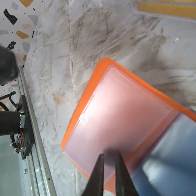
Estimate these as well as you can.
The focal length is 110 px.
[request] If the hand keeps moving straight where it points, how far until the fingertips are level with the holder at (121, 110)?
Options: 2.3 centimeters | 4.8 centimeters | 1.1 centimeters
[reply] 1.1 centimeters
